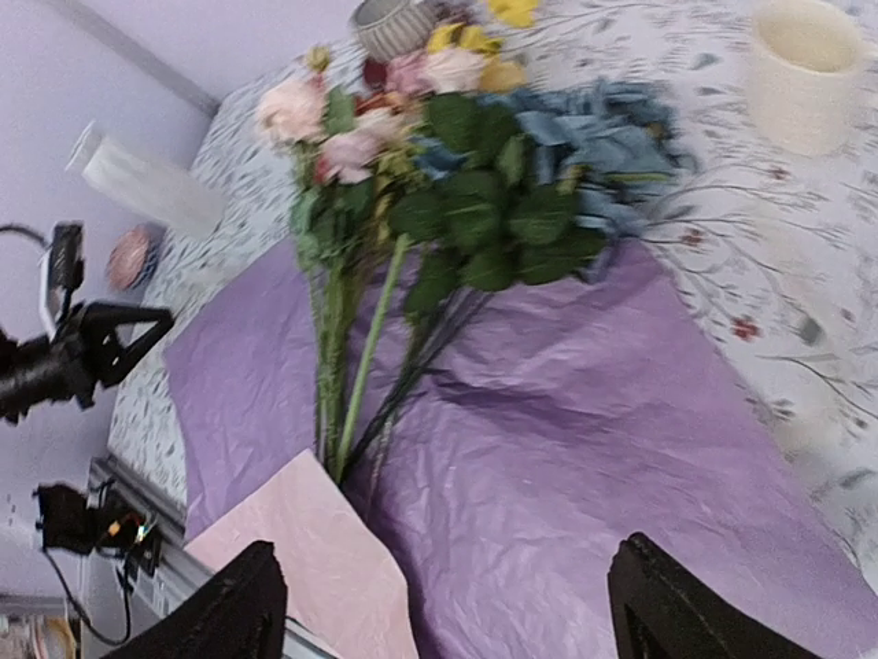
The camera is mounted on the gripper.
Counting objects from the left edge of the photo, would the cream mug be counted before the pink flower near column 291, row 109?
no

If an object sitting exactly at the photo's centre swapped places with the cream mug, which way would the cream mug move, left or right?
left

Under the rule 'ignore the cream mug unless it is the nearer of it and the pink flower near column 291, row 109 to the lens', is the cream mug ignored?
no

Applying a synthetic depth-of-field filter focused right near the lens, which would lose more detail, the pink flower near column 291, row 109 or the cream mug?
the pink flower

